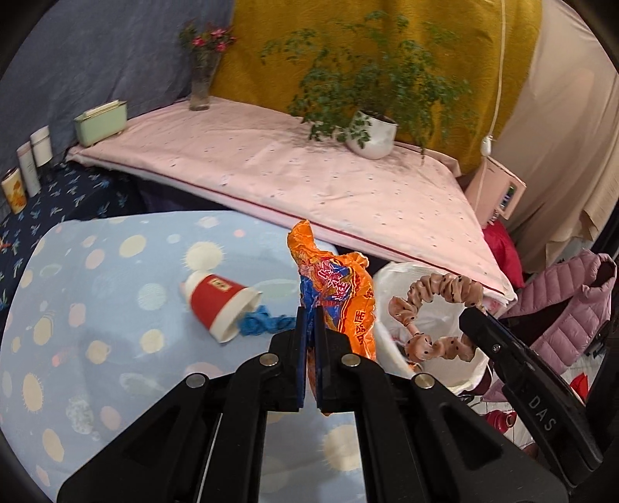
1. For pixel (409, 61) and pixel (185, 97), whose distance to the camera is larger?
pixel (185, 97)
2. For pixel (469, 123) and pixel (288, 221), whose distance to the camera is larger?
pixel (469, 123)
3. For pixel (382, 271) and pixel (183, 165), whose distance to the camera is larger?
pixel (183, 165)
